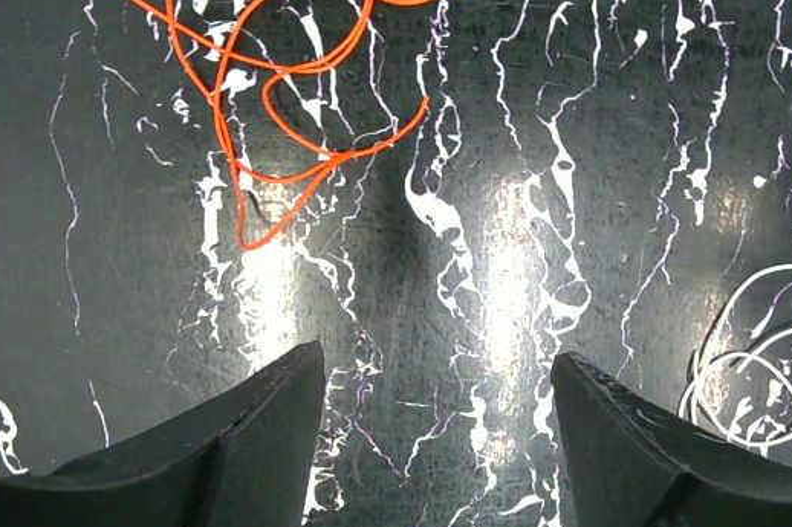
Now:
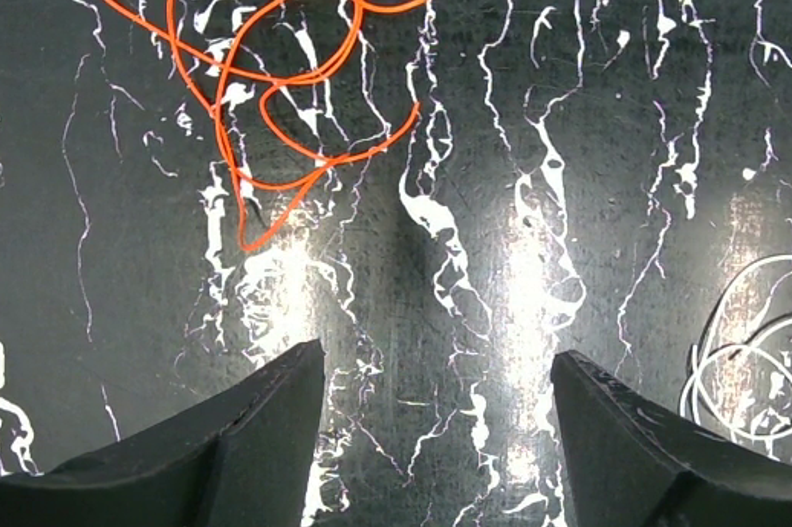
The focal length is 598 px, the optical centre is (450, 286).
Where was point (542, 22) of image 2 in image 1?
[558, 17]
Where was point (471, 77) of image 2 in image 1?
[483, 72]
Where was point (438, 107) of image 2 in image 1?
[447, 102]
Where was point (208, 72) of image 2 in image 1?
[207, 56]
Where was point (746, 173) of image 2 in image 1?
[757, 180]
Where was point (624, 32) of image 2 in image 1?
[642, 32]
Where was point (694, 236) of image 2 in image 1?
[702, 242]
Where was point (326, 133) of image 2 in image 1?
[330, 125]
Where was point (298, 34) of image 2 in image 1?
[304, 20]
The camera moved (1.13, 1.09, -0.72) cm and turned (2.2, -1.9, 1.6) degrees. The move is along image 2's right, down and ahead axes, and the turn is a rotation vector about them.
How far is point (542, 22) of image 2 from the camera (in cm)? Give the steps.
Match in image 1: (558, 17)
Lens distortion: small
With the camera's turn undone = (558, 17) rotated by (-2.2, 1.9, -1.6) degrees = (569, 39)
Shift in x = 569 - 542 = 27 px
Pixels from centre = 569 - 450 = 119 px
Depth = (focal length * move right - pixels from centre * move ahead) / shift = (598 * 1.13 - 119 * (-0.72)) / 27 = (675.74 - (-85.68)) / 27 = 761.42 / 27 = 28.2 cm
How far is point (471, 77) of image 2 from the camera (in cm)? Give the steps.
Match in image 1: (483, 72)
Lens distortion: small
With the camera's turn undone = (483, 72) rotated by (-2.2, 1.9, -1.6) degrees = (497, 96)
Shift in x = 497 - 471 = 26 px
Pixels from centre = 497 - 450 = 47 px
Depth = (focal length * move right - pixels from centre * move ahead) / shift = (598 * 1.13 - 47 * (-0.72)) / 26 = (675.74 - (-33.84)) / 26 = 709.58 / 26 = 27.3 cm
